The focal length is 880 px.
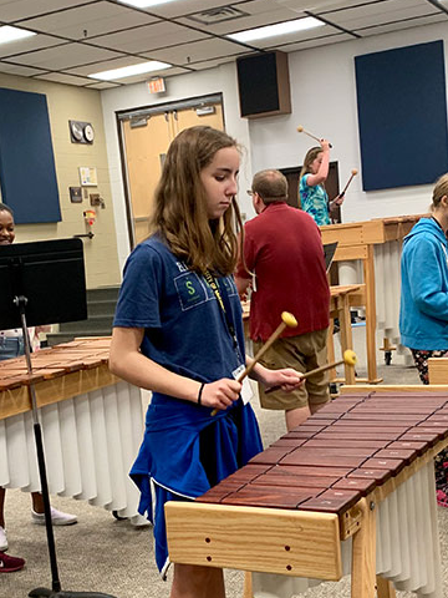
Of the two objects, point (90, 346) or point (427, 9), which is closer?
point (90, 346)

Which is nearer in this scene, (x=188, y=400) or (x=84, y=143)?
(x=188, y=400)

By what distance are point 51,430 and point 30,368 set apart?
0.86ft

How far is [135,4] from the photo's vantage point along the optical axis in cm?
802

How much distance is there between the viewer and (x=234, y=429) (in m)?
2.31

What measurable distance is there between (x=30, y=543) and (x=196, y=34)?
6550 millimetres

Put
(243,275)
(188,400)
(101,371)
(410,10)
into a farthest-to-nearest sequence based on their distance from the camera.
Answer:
(410,10) > (243,275) > (101,371) > (188,400)

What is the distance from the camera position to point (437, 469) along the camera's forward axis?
167 inches

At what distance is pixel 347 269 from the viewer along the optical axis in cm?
715

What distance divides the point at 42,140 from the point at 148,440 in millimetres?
8988

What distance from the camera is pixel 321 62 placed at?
10708 mm

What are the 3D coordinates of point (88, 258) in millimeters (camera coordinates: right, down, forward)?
(-1740, -516, 11386)

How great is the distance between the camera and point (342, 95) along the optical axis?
10.7 meters

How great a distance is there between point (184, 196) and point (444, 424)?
2.79 ft

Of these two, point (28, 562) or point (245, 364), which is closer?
point (245, 364)

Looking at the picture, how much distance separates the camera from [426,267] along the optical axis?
3973 millimetres

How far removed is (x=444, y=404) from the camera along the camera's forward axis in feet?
7.82

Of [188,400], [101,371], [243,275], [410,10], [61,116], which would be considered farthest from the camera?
[61,116]

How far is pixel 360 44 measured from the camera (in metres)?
10.5

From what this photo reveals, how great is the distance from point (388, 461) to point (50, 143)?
960cm

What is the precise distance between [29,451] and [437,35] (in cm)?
822

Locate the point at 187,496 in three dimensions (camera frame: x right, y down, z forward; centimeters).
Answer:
(-9, 48, 212)

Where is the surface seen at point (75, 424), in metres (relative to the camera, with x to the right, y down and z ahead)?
(-0.59, 0.50, 3.45)
